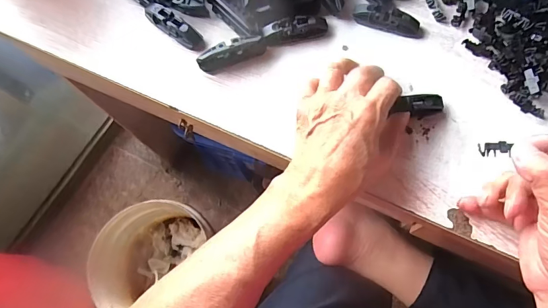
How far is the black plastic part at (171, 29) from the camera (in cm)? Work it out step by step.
Opposite edges: (147, 5), (202, 49)
Real size ≈ 7.3 cm
Apparent size = √((202 - 147)² + (49 - 5)²) = 70 px
Focal length ≈ 380 px
Distance from the camera = focal length × real size / apparent size = 380 × 7.3 / 70 = 39.6 cm
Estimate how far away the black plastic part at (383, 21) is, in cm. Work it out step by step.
Opposite edges: (352, 13), (422, 31)
Real size ≈ 7.9 cm
Apparent size = √((422 - 352)² + (31 - 13)²) = 72 px
Distance from the camera = focal length × real size / apparent size = 380 × 7.9 / 72 = 41.7 cm
